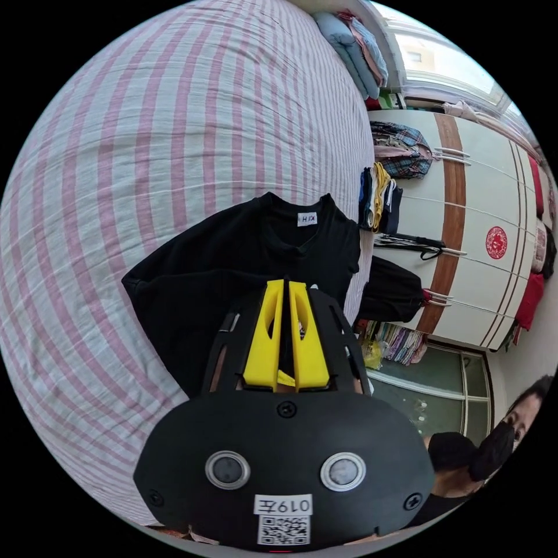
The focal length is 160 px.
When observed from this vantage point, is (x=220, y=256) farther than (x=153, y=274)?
Yes

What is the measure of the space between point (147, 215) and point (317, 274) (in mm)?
308

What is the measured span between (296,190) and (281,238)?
0.273 ft

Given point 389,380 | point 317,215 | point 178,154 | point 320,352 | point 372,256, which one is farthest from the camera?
point 389,380

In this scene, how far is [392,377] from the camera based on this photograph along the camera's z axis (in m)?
1.53

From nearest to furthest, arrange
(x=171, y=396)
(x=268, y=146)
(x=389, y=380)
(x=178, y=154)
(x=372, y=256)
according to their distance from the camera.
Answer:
(x=178, y=154) < (x=171, y=396) < (x=268, y=146) < (x=372, y=256) < (x=389, y=380)

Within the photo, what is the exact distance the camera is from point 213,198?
0.14 meters

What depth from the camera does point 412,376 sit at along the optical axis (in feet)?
4.80

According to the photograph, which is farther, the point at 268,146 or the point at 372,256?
the point at 372,256

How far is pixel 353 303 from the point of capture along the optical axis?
2.391ft

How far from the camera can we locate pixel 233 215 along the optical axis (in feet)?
0.52

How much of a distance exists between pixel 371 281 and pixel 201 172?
1.55m

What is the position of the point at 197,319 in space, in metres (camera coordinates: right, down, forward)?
(-0.085, 0.038, 0.151)

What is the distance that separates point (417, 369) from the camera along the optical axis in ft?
5.02

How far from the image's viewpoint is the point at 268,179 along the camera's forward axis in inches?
7.28

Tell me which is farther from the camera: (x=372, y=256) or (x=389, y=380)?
(x=389, y=380)

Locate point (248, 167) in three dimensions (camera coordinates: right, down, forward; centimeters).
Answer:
(-3.8, -13.2, 15.9)

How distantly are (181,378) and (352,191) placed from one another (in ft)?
2.03

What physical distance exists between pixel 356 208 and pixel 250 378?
641 mm

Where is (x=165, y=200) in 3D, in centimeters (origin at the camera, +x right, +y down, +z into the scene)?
(-10.0, -7.0, 11.0)

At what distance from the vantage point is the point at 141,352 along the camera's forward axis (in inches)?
4.35

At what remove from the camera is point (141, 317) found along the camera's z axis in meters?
0.11

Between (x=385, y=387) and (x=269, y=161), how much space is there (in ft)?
7.38
